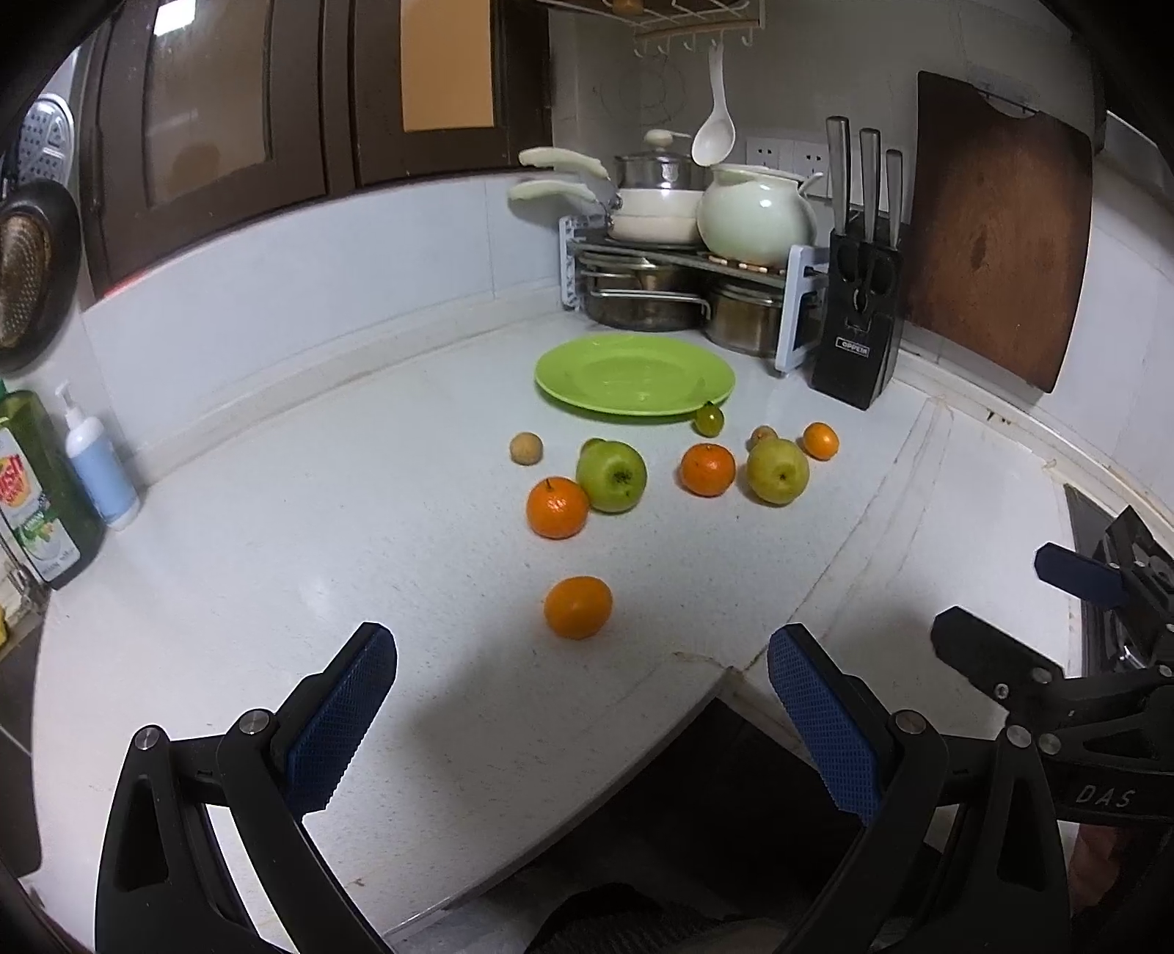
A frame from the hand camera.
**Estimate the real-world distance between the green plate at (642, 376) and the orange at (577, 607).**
34.3 cm

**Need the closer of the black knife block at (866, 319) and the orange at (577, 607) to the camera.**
the orange

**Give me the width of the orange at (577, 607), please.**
3.6 cm

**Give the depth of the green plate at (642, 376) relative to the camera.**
50.4 cm

